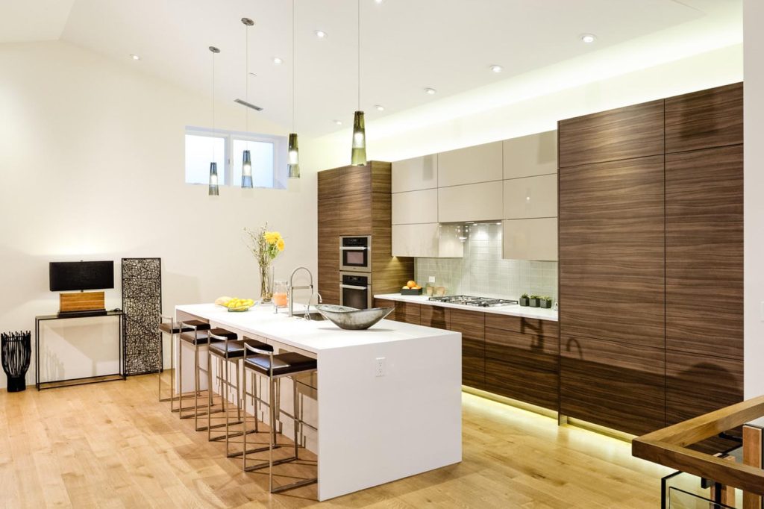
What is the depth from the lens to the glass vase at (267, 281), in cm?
493.0
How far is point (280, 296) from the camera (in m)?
4.77
